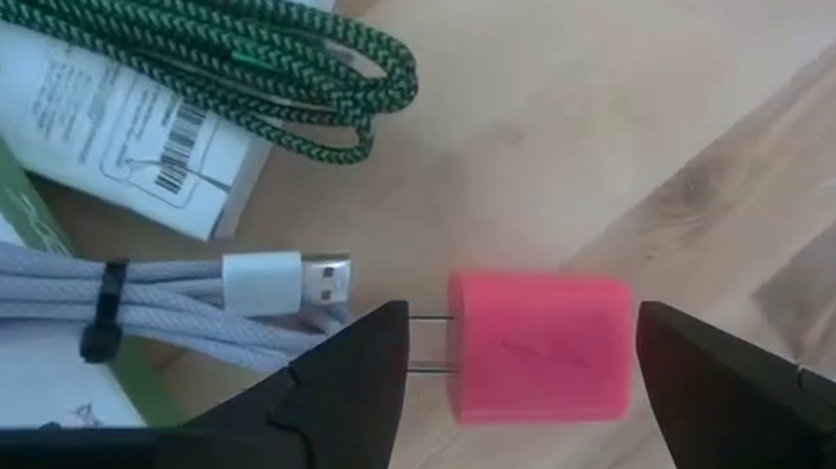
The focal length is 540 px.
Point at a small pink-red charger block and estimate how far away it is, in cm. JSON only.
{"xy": [539, 346], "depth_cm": 11.5}
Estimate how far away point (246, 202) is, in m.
0.14
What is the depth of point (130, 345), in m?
0.12
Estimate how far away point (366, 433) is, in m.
0.08
